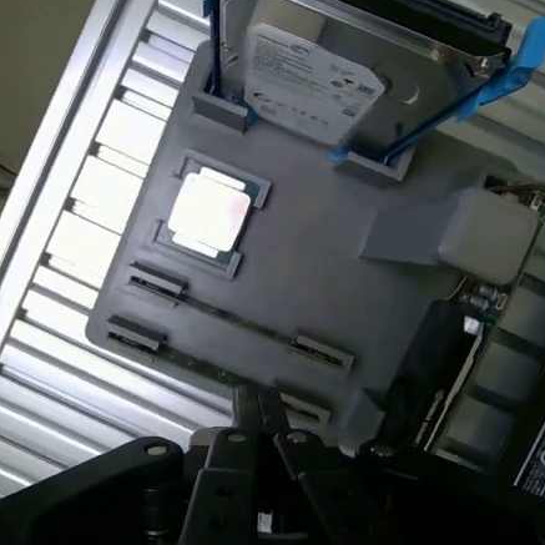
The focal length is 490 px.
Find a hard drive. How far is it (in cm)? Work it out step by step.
Pixel: (347, 62)
Edges: (225, 3), (460, 100)
Size in pixels = √((460 − 225)² + (100 − 3)²) = 254 px
Physical size ≈ 9.5 cm
Distance from the camera = focal length × physical size ÷ size in pixels = 490 × 9.5 ÷ 254 = 18.3 cm
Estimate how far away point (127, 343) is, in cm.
29.0
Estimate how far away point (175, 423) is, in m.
0.32
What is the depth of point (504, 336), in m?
0.32
